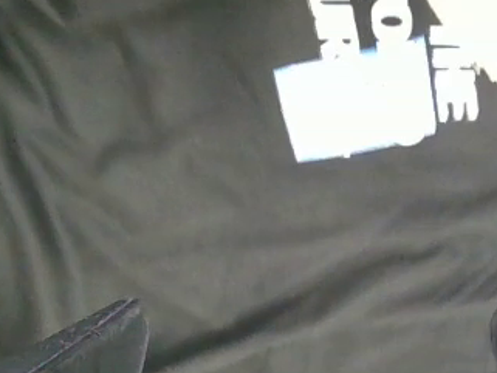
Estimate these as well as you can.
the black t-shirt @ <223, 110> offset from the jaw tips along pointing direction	8.6 cm
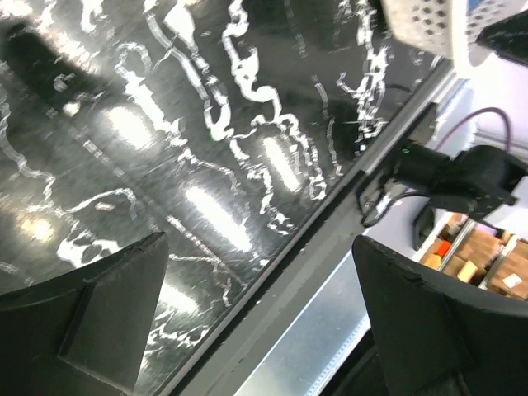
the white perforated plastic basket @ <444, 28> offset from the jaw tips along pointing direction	19.7 cm
